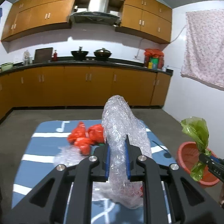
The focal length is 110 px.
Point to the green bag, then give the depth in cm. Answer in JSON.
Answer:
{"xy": [197, 132], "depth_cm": 18.6}

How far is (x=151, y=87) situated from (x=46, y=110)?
6.053 ft

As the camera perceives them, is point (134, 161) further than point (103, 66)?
No

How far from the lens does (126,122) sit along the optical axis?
0.435 feet

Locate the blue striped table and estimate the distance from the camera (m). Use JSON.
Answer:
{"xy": [37, 155], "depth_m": 0.277}

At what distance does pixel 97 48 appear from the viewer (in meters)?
1.750

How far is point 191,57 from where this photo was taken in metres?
1.179

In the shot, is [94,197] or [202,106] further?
[202,106]

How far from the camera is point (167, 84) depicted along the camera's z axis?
1.794 metres

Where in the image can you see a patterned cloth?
(218, 51)

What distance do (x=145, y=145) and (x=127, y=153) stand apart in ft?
0.178

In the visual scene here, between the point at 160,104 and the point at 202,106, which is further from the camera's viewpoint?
the point at 160,104

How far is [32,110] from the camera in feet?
4.757

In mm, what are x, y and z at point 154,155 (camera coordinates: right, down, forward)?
(155, 160, 341)

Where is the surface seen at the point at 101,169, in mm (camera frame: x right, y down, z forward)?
(-8, 42, 69)

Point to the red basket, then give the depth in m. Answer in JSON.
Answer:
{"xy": [185, 151], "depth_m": 0.416}

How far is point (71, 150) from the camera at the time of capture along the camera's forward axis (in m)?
0.298

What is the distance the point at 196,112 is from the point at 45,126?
1.791 m

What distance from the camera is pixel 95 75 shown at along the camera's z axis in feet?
4.848

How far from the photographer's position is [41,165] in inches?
9.80

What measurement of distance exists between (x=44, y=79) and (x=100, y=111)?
1.043 metres
